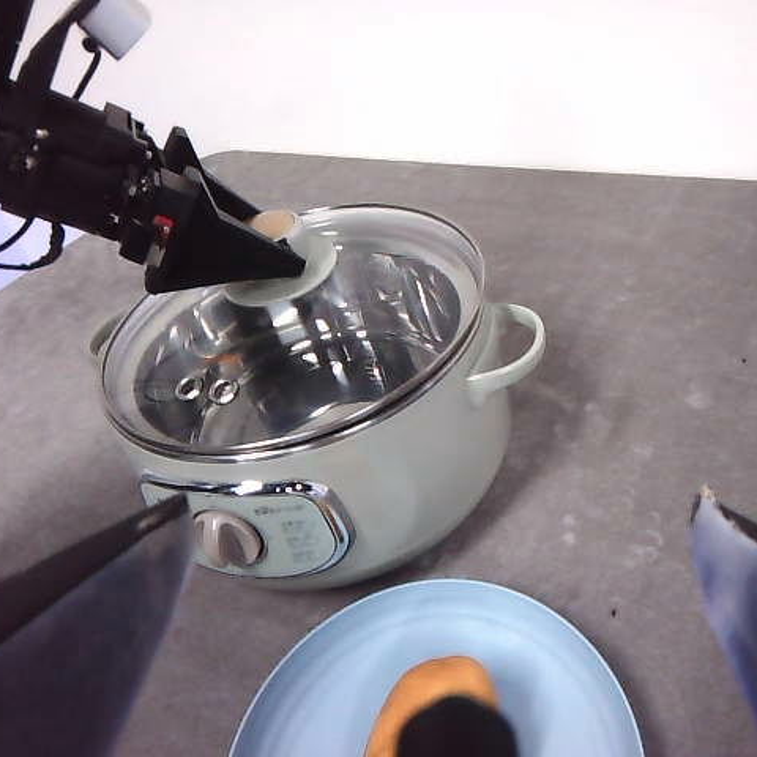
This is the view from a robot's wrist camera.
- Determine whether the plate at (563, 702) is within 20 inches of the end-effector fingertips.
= Yep
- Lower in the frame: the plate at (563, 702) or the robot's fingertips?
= The plate at (563, 702)
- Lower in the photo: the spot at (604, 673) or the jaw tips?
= The spot at (604, 673)
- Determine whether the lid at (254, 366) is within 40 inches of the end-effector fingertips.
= Yep
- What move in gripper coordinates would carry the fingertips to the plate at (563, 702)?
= 2.4 inches right / 8.5 inches down / 6.5 inches forward
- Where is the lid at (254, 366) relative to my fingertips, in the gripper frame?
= 5.3 inches left / 4.2 inches down / 14.3 inches forward
